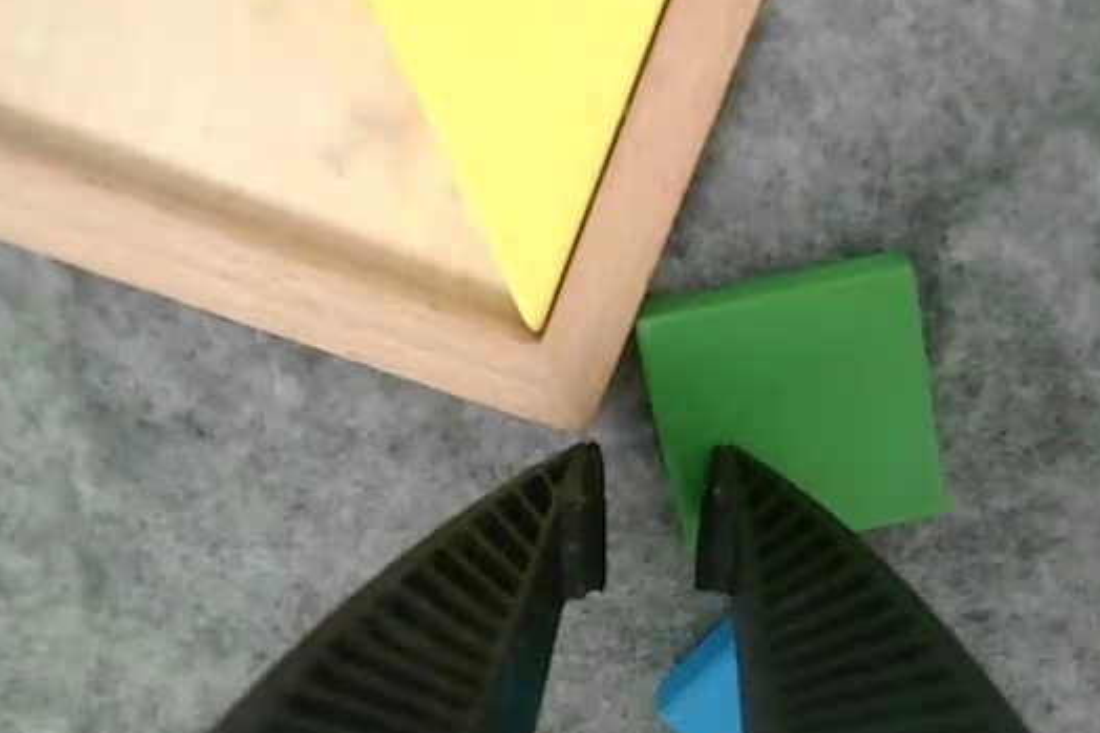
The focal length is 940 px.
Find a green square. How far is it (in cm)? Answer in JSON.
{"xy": [790, 393], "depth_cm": 12.2}
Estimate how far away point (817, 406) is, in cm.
12.2
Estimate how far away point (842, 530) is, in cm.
10.5
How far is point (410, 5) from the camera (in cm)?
10.9
